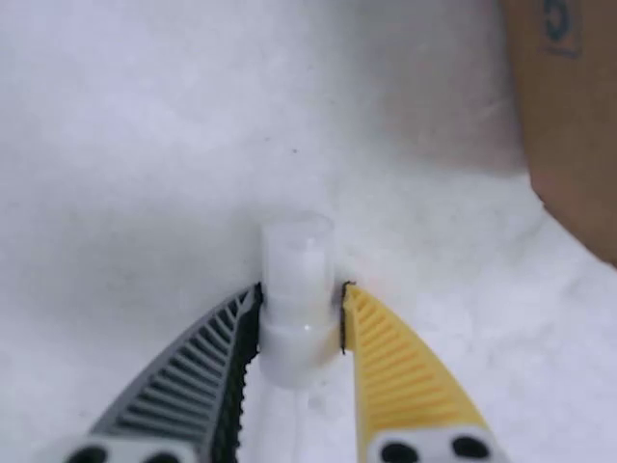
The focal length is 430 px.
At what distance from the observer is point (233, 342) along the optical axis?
0.100 meters

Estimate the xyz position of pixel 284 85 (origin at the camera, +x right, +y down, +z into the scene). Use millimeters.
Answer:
(-6, -34, 99)

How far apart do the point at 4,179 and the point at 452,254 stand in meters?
0.118

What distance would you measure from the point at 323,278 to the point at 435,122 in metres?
0.049

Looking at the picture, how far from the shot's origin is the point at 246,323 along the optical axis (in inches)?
4.32

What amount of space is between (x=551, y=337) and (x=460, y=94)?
0.083 metres

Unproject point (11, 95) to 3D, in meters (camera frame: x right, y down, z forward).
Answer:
(-0.068, -0.031, 0.099)

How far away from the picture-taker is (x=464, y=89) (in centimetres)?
10.2

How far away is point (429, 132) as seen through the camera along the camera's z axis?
105 mm

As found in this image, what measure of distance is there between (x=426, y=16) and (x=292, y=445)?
0.465 feet

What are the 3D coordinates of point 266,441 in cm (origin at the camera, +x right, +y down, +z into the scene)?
(-1.6, 7.4, 15.6)

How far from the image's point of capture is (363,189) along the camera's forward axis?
4.36 inches

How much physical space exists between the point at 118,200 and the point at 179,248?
0.020m

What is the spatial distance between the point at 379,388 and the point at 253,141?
2.48 inches

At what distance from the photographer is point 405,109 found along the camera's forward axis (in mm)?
102

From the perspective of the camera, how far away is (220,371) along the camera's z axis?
9.3cm

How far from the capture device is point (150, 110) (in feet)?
0.332

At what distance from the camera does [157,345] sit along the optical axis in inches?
5.31

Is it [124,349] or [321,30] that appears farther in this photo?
[124,349]
